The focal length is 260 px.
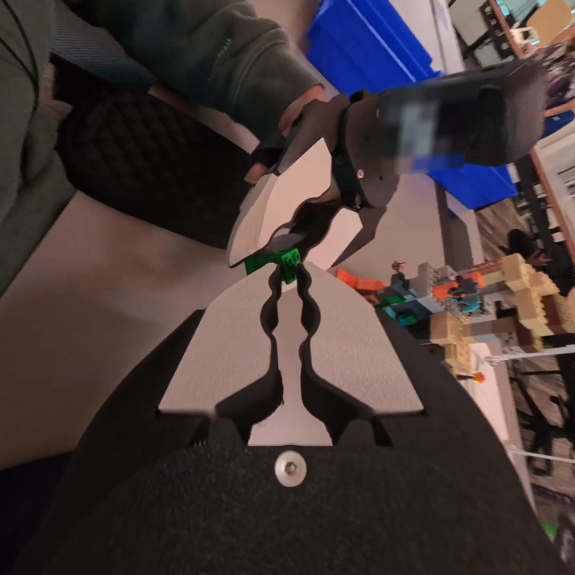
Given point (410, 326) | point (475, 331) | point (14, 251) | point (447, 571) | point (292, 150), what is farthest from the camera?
point (410, 326)

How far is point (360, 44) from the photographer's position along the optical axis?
0.427 m

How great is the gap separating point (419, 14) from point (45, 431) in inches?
53.99

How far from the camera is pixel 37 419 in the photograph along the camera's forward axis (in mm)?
164

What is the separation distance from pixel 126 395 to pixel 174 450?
0.021 m

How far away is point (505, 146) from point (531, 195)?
2.244m

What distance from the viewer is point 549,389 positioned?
257.1 cm

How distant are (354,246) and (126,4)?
0.924 ft

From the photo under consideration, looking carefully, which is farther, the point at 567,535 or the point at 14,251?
the point at 567,535

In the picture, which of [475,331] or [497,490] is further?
[475,331]

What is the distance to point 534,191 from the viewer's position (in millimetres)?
1694

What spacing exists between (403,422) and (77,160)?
265 millimetres

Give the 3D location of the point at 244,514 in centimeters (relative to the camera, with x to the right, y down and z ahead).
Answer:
(-0.7, 3.8, 4.4)

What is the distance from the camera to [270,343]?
0.268ft

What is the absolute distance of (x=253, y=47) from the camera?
226 millimetres

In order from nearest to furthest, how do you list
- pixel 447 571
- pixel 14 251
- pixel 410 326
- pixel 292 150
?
pixel 447 571
pixel 292 150
pixel 14 251
pixel 410 326

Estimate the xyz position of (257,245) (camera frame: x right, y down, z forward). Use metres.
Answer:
(-0.016, -0.024, 0.146)

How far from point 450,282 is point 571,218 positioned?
215.6 centimetres

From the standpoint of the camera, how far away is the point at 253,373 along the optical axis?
0.072m

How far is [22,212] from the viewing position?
0.174 metres

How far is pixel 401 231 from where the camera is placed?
1.575 feet

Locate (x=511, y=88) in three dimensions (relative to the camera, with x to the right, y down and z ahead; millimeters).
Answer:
(97, -86, 112)

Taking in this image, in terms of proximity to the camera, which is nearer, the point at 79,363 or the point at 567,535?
the point at 79,363
